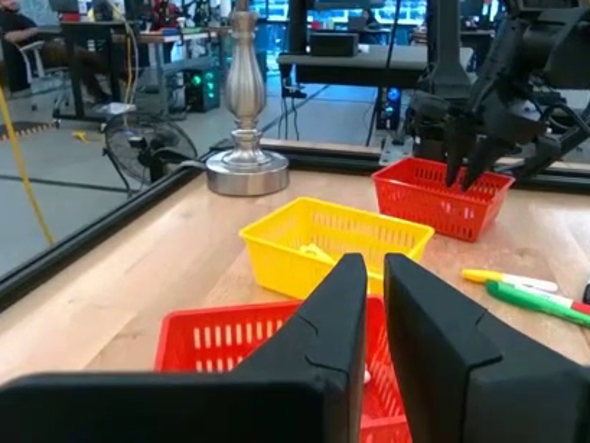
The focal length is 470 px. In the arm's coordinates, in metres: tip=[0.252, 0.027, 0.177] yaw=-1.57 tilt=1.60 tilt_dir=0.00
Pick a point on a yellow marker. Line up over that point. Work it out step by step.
Yellow marker: pixel (479, 276)
Where the gripper would land: below the picture
Error right in the picture ≈ 0.149 m
Error up in the picture ≈ 0.318 m
Picture right, in the arm's axes = (cos(yaw), sin(yaw)) = (cos(-1.57), sin(-1.57)) = (0.001, -1.000)
Picture up, in the arm's axes = (-sin(yaw), cos(yaw)) = (1.000, 0.001)
Move = error right × picture right + error up × picture up = 0.149 × (0.001, -1.000) + 0.318 × (1.000, 0.001) = (0.318, -0.149) m
Goal = tip + move = (0.252, 0.027) + (0.318, -0.149) = (0.570, -0.122) m
Length of the move = √(0.318² + (-0.149)²) = 0.351 m
Lined up before the move (within 0.02 m)? 0.351 ≥ 0.02, so no
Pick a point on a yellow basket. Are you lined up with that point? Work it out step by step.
Yellow basket: pixel (335, 227)
Where the gripper would land: below the picture
Error right in the picture ≈ 0.005 m
Error up in the picture ≈ 0.368 m
Picture right, in the arm's axes = (cos(yaw), sin(yaw)) = (cos(-1.57), sin(-1.57)) = (0.001, -1.000)
Picture up, in the arm's axes = (-sin(yaw), cos(yaw)) = (1.000, 0.001)
Move = error right × picture right + error up × picture up = 0.005 × (0.001, -1.000) + 0.368 × (1.000, 0.001) = (0.368, -0.005) m
Goal = tip + move = (0.252, 0.027) + (0.368, -0.005) = (0.620, 0.022) m
Length of the move = √(0.368² + (-0.005)²) = 0.368 m
Lined up (within 0.02 m)? 0.368 ≥ 0.02, so no
